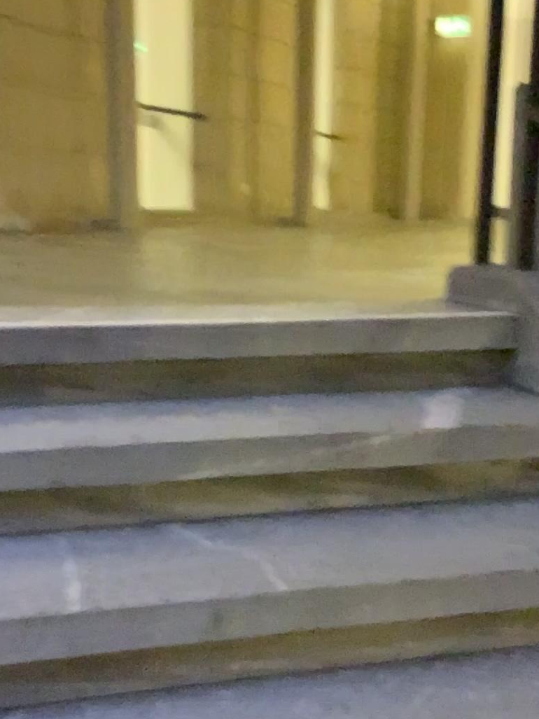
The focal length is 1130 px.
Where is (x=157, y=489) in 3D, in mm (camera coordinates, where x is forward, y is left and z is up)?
(1878, 188, -217)

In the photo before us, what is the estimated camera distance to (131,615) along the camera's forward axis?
1.54 meters

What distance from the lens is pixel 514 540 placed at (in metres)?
1.81

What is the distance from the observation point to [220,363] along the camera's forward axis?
220 cm

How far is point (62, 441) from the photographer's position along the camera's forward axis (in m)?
1.79

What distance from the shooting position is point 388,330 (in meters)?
2.29

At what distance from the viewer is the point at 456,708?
1.54 m

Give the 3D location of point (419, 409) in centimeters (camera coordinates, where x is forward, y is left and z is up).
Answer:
(206, -28, -9)

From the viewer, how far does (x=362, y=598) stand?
1.63 meters

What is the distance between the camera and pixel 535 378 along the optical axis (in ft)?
7.35

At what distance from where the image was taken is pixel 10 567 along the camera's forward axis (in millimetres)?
1652

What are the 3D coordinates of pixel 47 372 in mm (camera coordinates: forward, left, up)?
(2136, 420, -27)
